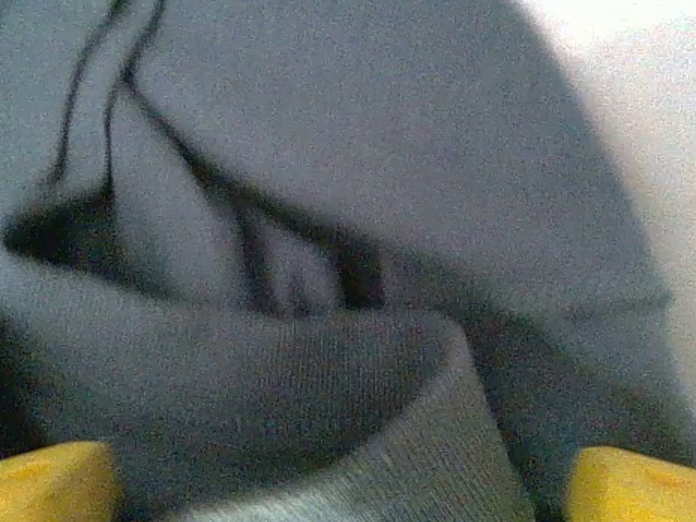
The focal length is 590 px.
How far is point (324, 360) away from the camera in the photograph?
0.105 metres

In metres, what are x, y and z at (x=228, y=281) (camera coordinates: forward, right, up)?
(0.115, -0.023, -0.004)

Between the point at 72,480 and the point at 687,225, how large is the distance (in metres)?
0.112

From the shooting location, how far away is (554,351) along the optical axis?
105mm

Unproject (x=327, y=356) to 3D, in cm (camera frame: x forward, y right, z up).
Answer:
(10.5, -0.4, -1.7)

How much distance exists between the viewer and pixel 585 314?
0.338ft

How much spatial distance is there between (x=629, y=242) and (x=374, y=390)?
5.2cm

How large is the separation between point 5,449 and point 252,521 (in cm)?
6.1

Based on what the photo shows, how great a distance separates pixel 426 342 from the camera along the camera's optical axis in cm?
10.1

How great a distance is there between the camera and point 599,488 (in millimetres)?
86

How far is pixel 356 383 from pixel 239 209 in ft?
0.144

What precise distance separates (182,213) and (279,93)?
0.032 metres

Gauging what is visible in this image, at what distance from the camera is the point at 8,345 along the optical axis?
112mm

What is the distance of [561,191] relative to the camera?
0.108m

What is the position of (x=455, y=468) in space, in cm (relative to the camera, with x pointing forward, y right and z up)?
(8.6, 1.6, -3.0)

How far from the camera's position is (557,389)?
105mm

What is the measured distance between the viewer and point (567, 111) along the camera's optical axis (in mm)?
111

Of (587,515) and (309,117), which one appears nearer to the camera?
(587,515)

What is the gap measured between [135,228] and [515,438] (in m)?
0.084

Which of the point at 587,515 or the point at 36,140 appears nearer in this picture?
the point at 587,515

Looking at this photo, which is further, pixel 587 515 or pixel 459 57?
pixel 459 57
